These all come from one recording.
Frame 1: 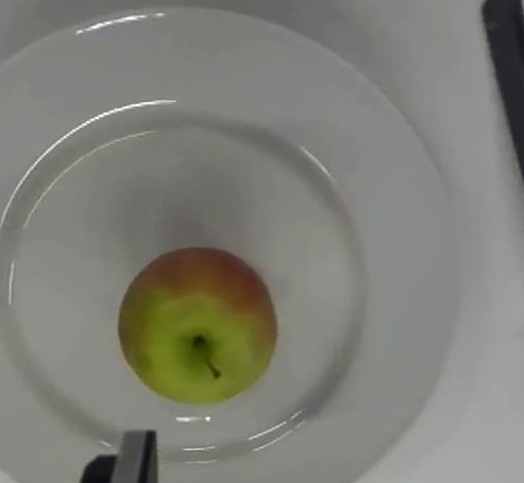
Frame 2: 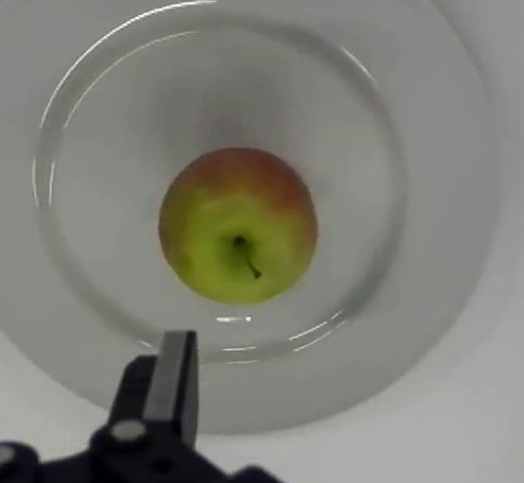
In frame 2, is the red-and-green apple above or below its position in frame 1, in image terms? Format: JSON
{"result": "above"}
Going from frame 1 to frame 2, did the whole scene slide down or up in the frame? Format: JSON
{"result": "up"}
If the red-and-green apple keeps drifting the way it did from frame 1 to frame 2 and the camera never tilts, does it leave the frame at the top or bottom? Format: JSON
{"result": "top"}
